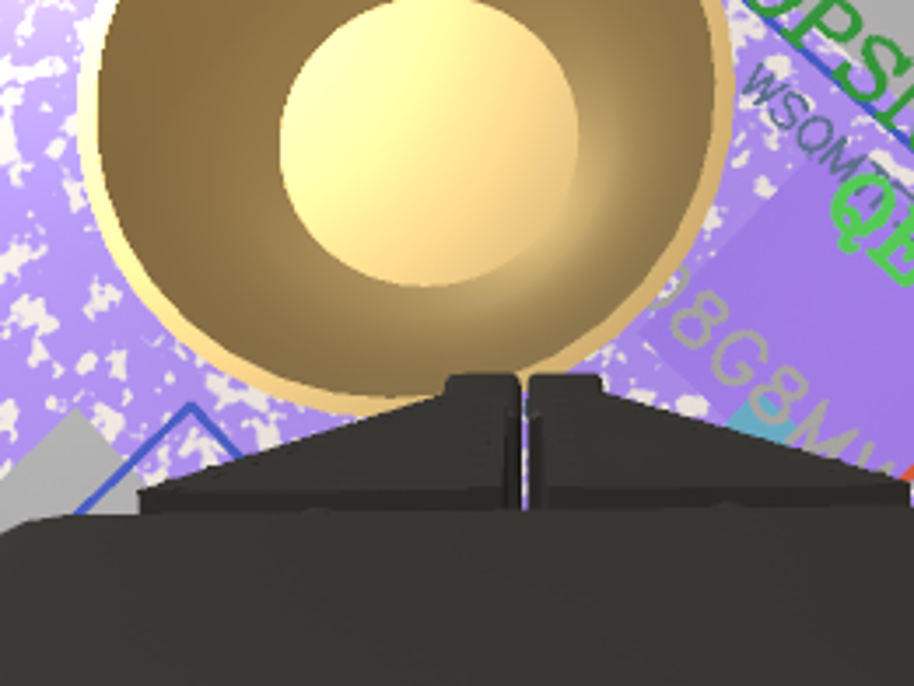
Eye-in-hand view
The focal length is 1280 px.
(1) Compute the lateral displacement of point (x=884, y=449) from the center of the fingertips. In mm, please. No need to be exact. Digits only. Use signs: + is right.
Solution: 61
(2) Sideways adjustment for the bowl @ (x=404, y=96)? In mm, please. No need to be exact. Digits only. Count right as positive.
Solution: -21
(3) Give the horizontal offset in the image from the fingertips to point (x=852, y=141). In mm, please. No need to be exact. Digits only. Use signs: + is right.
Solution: 58
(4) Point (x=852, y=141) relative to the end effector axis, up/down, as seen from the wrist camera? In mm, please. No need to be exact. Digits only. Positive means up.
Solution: 26
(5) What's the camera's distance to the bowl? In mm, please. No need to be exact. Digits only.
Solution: 230
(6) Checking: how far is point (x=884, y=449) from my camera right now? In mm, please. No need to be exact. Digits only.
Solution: 216
